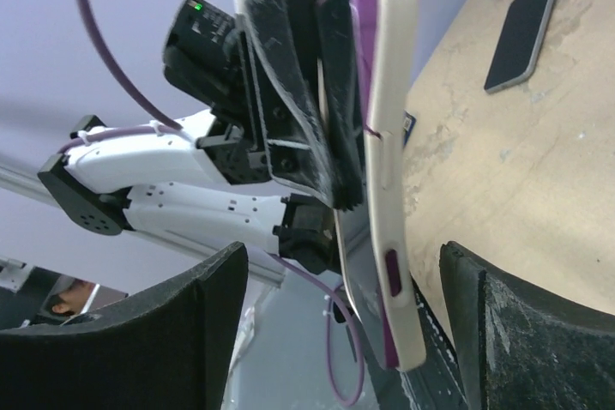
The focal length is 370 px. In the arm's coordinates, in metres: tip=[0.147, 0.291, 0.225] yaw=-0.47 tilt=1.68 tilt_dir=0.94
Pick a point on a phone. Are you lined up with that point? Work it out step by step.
Phone: pixel (511, 75)
Where the gripper would land if lowered vertically: (361, 256)
Offset right in the picture: about 0.063 m
Offset up in the picture: about 0.335 m
Picture right, in the arm's axes = (cos(yaw), sin(yaw)) = (cos(-0.47), sin(-0.47)) = (0.892, -0.453)
Picture up, in the arm's axes = (-sin(yaw), cos(yaw)) = (0.453, 0.892)
Move = offset right * picture right + offset up * picture up = 0.063 * (0.892, -0.453) + 0.335 * (0.453, 0.892) = (0.208, 0.270) m
Goal = tip + move = (0.147, 0.291) + (0.208, 0.270) = (0.355, 0.561) m
Length of the move = sqrt(0.208^2 + 0.270^2) = 0.341 m
Lined up (within 0.02 m)? 0.341 >= 0.02, so no
